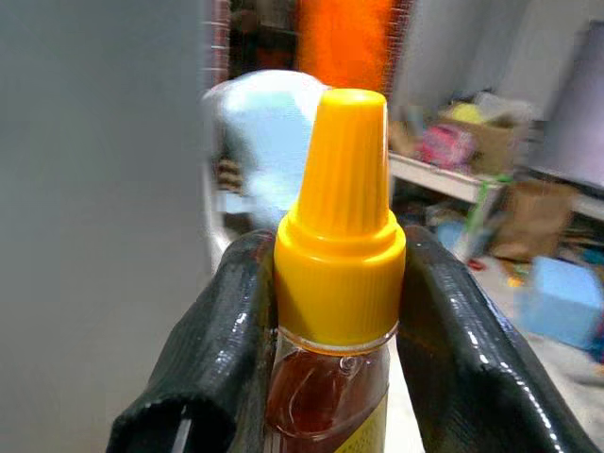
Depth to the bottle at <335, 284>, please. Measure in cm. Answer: 7.4 centimeters.
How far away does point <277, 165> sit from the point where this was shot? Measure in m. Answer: 0.865 meters.
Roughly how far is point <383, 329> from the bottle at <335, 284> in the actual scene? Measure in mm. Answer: 18 millimeters.
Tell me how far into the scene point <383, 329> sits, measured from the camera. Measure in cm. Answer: 8.2 centimeters.
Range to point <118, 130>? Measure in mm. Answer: 389 millimeters.
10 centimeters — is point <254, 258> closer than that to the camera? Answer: Yes.
